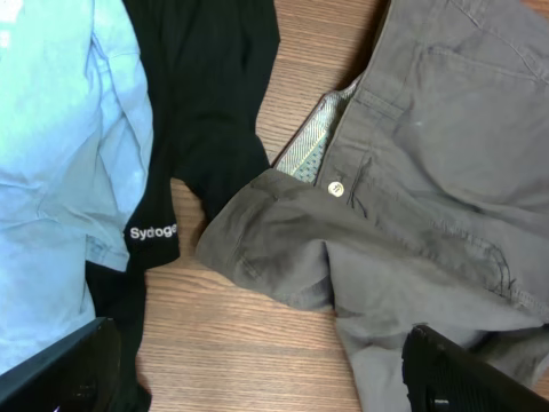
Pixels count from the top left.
For someone being photographed and looking back at this camera, is the blue shirt at column 25, row 109 on their right or left?
Answer: Right
Which side of the frame should the arm head for if it wants to touch the blue shirt at column 25, row 109: left or right?
Answer: Left
